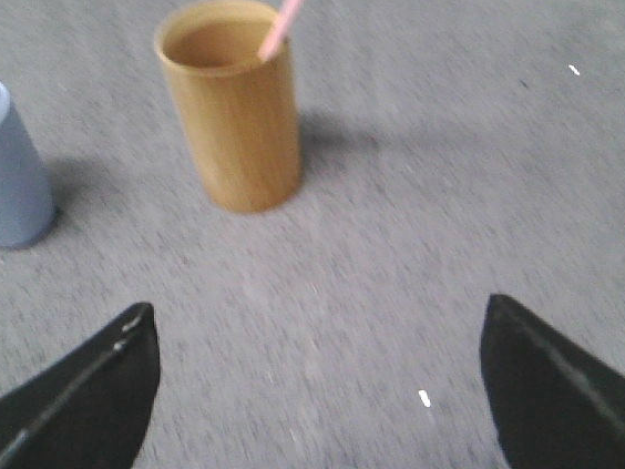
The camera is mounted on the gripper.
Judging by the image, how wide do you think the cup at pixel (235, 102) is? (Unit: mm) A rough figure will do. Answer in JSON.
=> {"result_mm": 75}
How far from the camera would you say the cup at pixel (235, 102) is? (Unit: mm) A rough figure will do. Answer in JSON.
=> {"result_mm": 325}
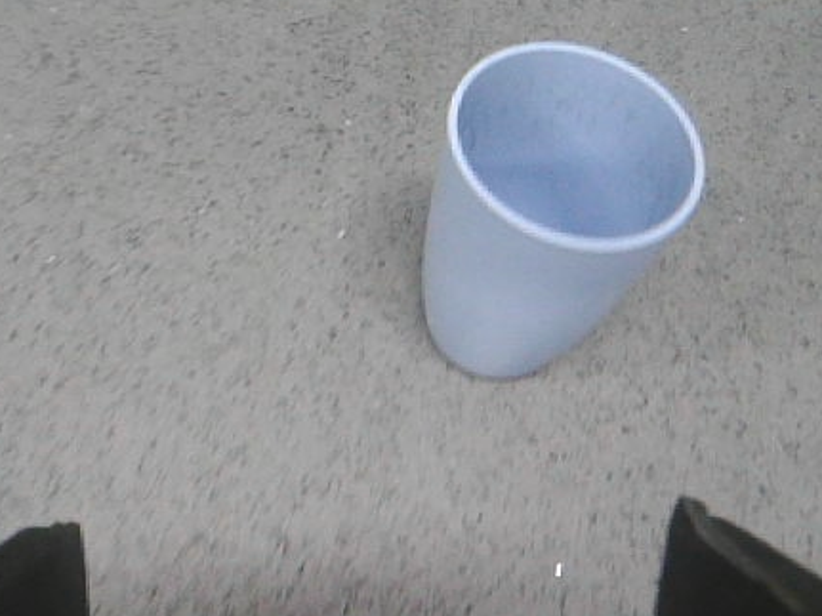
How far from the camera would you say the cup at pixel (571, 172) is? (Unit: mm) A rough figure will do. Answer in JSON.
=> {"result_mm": 332}
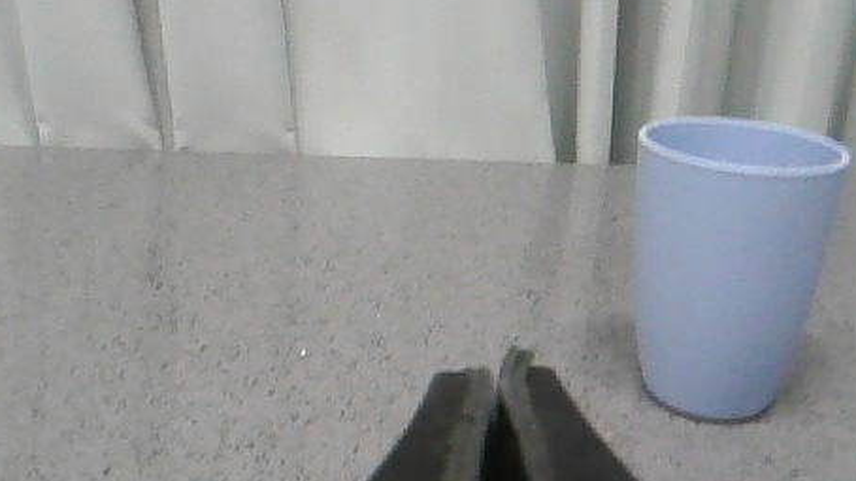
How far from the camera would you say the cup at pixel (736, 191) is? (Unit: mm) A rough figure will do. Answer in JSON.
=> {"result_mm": 323}
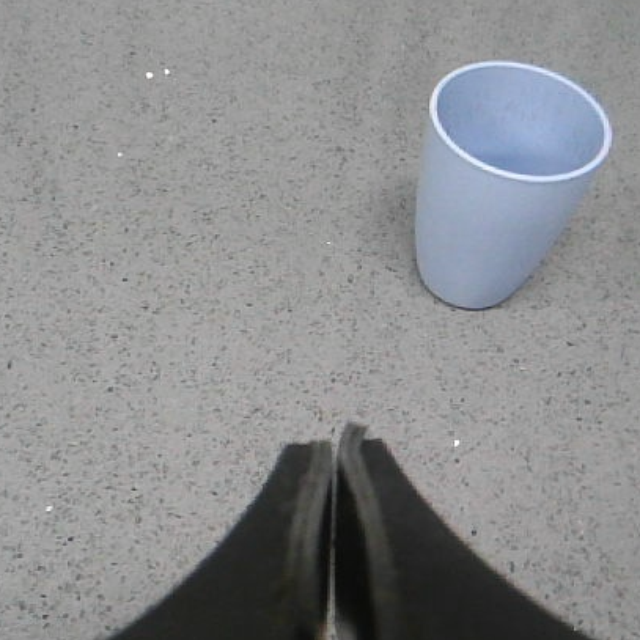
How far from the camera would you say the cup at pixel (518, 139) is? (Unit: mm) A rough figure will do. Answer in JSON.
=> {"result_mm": 381}
